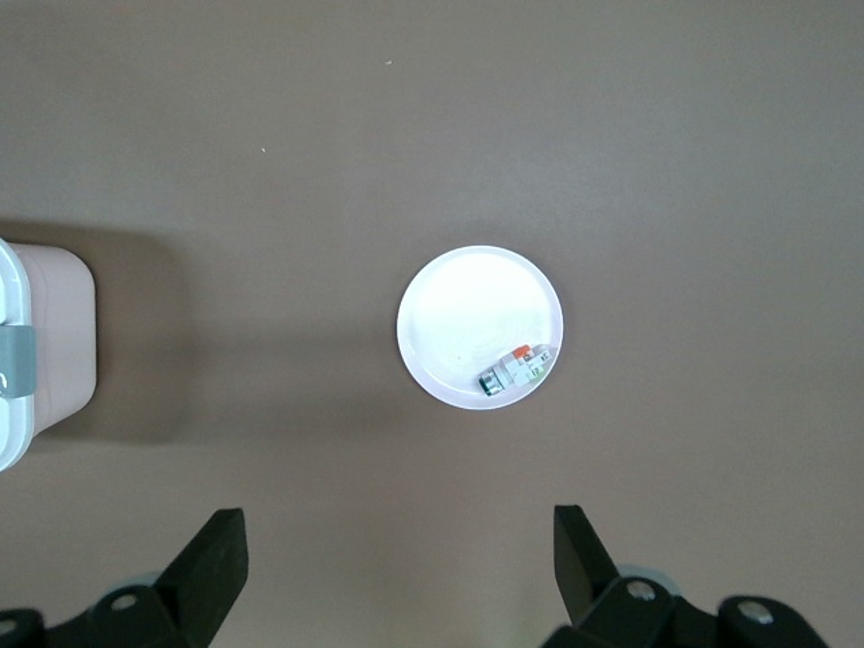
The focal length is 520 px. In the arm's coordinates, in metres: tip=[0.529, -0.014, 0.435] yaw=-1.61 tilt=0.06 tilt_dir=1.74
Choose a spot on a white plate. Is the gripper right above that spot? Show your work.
White plate: pixel (481, 303)
Going straight down, the gripper lands at: (443, 329)
Gap right in the picture ≈ 0.043 m
Gap up in the picture ≈ 0.030 m
Picture right, in the arm's axes = (cos(yaw), sin(yaw)) = (cos(-1.61), sin(-1.61)) = (-0.039, -0.999)
Picture up, in the arm's axes = (-sin(yaw), cos(yaw)) = (0.999, -0.039)
Move = gap right × picture right + gap up × picture up = 0.043 × (-0.039, -0.999) + 0.030 × (0.999, -0.039) = (0.028, -0.044) m
Goal = tip + move = (0.529, -0.014) + (0.028, -0.044) = (0.557, -0.058) m
Length of the move = √(0.028² + (-0.044)²) = 0.052 m
Lined up (within 0.02 m)? 0.052 ≥ 0.02, so no
